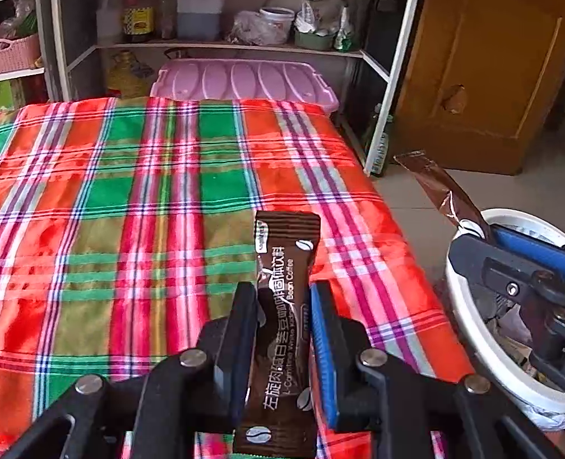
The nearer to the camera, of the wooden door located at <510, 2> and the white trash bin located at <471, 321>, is the white trash bin.
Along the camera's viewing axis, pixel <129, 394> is 70 mm out.
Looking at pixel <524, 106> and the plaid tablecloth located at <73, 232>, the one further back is pixel <524, 106>.
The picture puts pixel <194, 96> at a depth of 850 mm.
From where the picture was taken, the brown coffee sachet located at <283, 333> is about 106 mm away.
